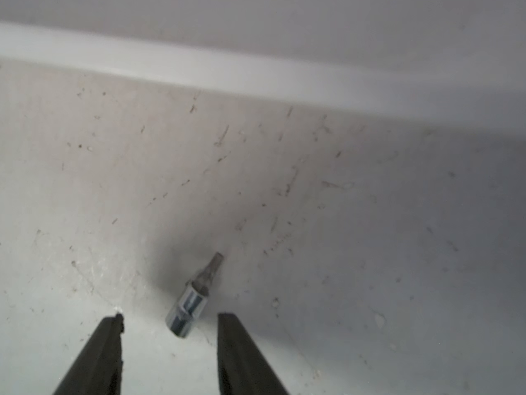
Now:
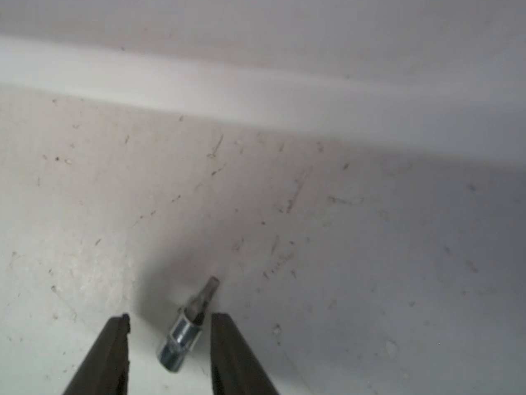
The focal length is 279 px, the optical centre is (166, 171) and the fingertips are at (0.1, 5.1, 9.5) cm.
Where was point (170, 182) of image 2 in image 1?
[180, 168]
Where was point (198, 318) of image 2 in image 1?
[204, 290]
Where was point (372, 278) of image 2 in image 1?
[362, 256]
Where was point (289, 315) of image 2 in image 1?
[286, 289]
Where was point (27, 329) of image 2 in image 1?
[48, 300]
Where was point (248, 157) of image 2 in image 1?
[251, 146]
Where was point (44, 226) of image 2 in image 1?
[66, 207]
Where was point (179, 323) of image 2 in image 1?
[187, 295]
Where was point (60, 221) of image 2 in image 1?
[81, 202]
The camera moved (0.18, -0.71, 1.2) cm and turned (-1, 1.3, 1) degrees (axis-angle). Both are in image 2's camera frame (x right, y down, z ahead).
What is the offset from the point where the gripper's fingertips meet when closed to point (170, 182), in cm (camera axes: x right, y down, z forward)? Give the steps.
Match in image 1: (180, 168)
Lens distortion: small
Without the rotation = (180, 168) rotated by (1, -1.3, -1) degrees = (174, 163)
Parallax in y = 163 - 182 = -19 px
Pixels from centre = 163 - 171 = -8 px
Depth = (focal length * move down - pixels from centre * move ahead) / parallax = (279 * (-0.71) - (-8) * 1.2) / (-19) = (-198.09 - (-9.6)) / (-19) = -188.49 / (-19) = 9.9 cm
Right of the camera = (x - centre x) * depth / focal length = (170 - 166) * 9.9 / 279 = 0.1 cm
Down from the camera = (y - centre y) * depth / focal length = (182 - 171) * 9.9 / 279 = 0.4 cm
From the fingertips = (right, down, depth) - fingertips = (0.1, 0.4, 9.9) - (0.1, 5.1, 9.5) = (0.0, -4.7, 0.4) cm
Between the fingers? no
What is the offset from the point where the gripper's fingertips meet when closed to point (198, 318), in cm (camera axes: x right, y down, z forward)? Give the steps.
Match in image 1: (204, 290)
Lens distortion: small
Without the rotation = (204, 290) rotated by (1, -1.3, -1) degrees = (199, 283)
Parallax in y = 283 - 318 = -35 px
Pixels from centre = 283 - 171 = 112 px
Depth = (focal length * move down - pixels from centre * move ahead) / parallax = (279 * (-0.71) - 112 * 1.2) / (-35) = (-198.09 - 134.4) / (-35) = -332.49 / (-35) = 9.5 cm
Right of the camera ~ 1.1 cm
Down from the camera ~ 4.7 cm
From the fingertips = (right, down, depth) - fingertips = (1.1, 4.7, 9.5) - (0.1, 5.1, 9.5) = (1.0, -0.4, 0.0) cm
Between the fingers? yes
